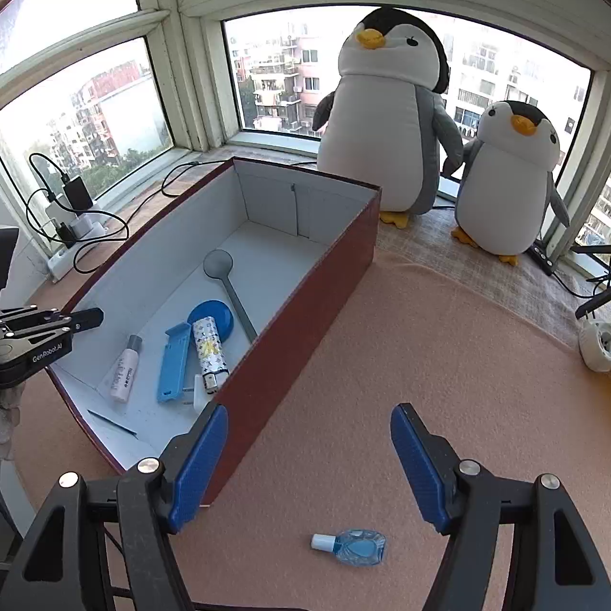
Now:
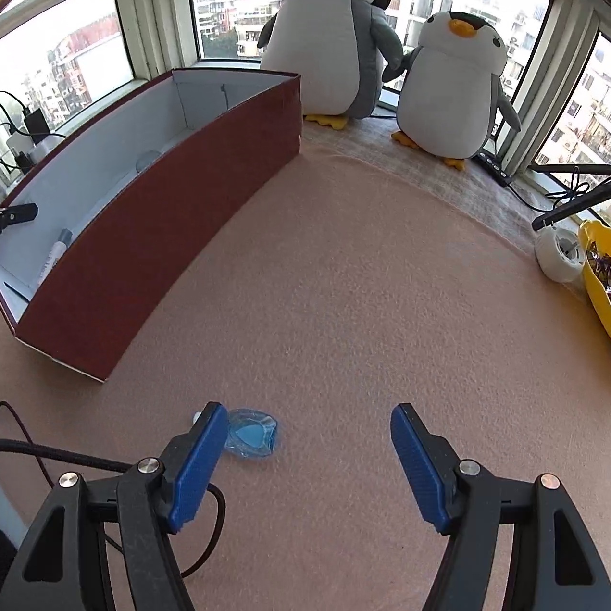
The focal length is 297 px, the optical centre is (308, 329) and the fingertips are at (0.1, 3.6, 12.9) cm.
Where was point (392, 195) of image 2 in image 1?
[462, 308]
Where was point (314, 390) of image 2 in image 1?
[411, 507]
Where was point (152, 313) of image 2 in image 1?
[254, 443]
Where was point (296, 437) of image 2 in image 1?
[396, 545]
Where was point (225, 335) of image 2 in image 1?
[331, 465]
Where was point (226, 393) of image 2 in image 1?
[336, 516]
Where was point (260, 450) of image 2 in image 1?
[369, 559]
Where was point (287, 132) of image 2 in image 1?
[366, 248]
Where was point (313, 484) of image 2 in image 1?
[409, 577]
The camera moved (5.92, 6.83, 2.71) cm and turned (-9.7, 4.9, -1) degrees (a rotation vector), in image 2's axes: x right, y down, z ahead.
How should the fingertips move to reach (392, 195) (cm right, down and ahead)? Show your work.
In image 1: (462, 308)
Lens distortion: too large to triangulate
Estimated depth ≈ 27.8 cm
Right of the camera ≈ 8.8 cm
Down from the camera ≈ -13.9 cm
From the fingertips = (right, down, depth) - fingertips = (8.8, -13.9, 27.8) - (0.1, 3.6, 12.9) = (8.7, -17.5, 14.9) cm
Would closing now pinch that exact spot? no
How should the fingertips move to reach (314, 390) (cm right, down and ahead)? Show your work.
In image 1: (411, 507)
Lens distortion: too large to triangulate
Estimated depth ≈ 20.2 cm
Right of the camera = (x - centre x) · depth / focal length = (314 - 308) · 20.2 / 297 = 0.4 cm
Down from the camera = (y - centre y) · depth / focal length = (390 - 329) · 20.2 / 297 = 4.1 cm
From the fingertips = (right, down, depth) - fingertips = (0.4, 4.1, 20.2) - (0.1, 3.6, 12.9) = (0.3, 0.5, 7.3) cm
Would closing now pinch that exact spot? no
